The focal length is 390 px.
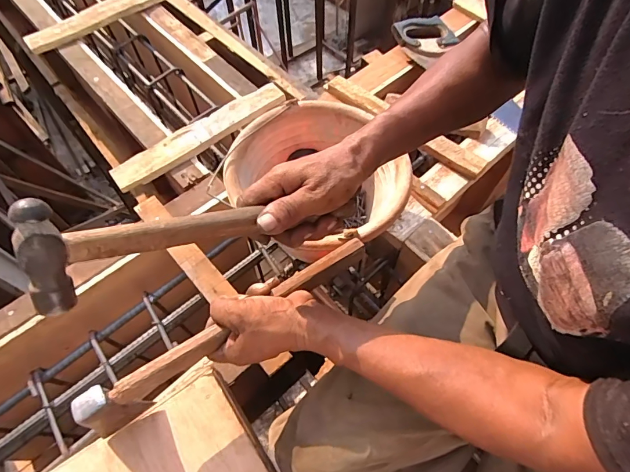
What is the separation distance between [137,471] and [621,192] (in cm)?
50.1

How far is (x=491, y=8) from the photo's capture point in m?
0.38

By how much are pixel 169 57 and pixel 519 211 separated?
2.875ft

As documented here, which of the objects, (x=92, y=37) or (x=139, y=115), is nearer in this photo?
(x=139, y=115)

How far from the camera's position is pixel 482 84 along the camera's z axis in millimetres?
412

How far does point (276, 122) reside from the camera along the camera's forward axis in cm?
59.9

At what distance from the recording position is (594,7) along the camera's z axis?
0.24m

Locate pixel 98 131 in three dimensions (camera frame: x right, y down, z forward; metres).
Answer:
(-0.680, -0.327, 1.245)

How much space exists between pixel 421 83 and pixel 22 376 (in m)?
0.70

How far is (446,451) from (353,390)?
0.437ft

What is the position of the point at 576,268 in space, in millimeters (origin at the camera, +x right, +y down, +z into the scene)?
(162, 20, 240)

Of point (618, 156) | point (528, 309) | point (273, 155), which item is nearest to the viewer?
point (618, 156)

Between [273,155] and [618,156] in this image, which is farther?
[273,155]

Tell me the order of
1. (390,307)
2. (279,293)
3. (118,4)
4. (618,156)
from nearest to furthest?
(618,156)
(279,293)
(390,307)
(118,4)

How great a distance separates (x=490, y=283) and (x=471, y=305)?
1.41 inches

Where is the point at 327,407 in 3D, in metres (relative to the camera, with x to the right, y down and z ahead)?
(0.013, 0.188, 0.429)

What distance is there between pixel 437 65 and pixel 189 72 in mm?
674

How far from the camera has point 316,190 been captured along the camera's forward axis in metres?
0.35

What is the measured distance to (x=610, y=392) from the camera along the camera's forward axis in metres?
0.24

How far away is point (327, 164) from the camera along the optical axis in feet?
1.19

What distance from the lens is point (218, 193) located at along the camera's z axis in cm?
68.5

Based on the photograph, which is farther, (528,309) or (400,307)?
(400,307)

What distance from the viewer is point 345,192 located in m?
0.37
